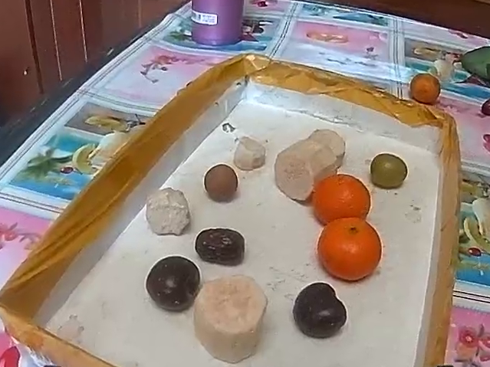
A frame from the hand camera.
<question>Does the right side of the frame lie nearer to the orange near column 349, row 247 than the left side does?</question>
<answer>Yes.</answer>
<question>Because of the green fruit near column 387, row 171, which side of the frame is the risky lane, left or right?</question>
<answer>Right.</answer>
